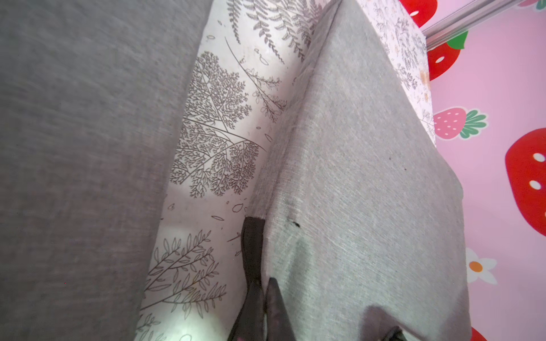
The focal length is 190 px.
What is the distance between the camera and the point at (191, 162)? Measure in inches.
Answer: approx. 4.5 inches
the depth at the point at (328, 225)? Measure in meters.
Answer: approx. 0.127 meters
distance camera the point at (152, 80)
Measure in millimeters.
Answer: approx. 79 millimeters
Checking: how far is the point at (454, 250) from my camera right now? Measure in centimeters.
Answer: approx. 28.4 centimeters
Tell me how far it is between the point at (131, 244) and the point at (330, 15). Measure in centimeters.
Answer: approx. 20.6 centimeters
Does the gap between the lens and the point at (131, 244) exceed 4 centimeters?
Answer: yes
